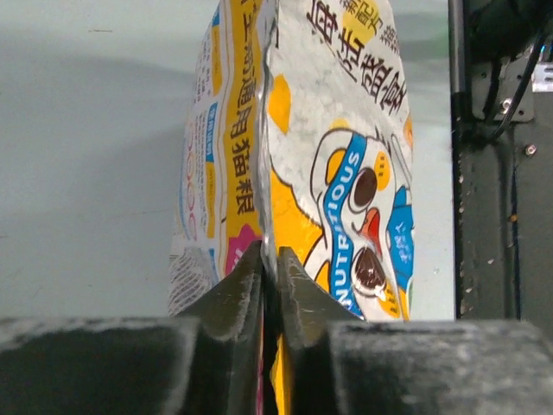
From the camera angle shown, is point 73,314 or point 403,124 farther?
point 73,314

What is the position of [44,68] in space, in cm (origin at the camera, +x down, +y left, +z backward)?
(-15.0, 25.1, -39.8)

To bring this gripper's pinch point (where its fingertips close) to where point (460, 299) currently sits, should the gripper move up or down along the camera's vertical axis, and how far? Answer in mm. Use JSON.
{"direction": "down", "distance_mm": 78}

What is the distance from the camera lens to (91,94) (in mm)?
397

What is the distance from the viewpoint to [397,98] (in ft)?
0.80

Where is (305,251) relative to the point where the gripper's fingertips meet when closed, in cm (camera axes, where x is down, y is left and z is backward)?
(0.1, -1.5, -1.1)

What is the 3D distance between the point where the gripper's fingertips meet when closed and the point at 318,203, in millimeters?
36

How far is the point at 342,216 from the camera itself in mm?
188

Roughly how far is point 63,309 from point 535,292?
0.48m

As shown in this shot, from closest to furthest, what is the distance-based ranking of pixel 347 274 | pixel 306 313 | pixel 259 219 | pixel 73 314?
pixel 306 313
pixel 259 219
pixel 347 274
pixel 73 314

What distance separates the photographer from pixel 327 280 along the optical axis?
0.17 metres

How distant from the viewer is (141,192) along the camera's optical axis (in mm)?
386

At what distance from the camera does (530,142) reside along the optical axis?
40.1 cm

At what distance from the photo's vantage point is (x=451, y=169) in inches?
15.80

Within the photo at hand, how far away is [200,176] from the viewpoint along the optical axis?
20.6cm

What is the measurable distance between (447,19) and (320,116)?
353 mm

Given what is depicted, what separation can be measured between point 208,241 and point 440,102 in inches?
13.20

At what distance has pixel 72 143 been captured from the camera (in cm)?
39.0

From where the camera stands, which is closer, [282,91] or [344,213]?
[282,91]

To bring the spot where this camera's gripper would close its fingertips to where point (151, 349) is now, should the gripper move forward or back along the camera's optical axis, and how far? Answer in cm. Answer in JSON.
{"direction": "back", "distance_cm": 11.6}

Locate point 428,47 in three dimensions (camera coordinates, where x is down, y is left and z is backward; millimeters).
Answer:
(-180, -171, -417)

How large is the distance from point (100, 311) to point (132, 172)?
145 millimetres

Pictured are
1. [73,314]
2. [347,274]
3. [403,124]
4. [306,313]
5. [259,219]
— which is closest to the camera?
[306,313]

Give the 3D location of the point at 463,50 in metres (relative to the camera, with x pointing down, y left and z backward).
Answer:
(-0.176, -0.209, -0.413)

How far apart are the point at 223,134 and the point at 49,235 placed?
0.964 ft

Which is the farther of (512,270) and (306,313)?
(512,270)

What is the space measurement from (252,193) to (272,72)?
0.158ft
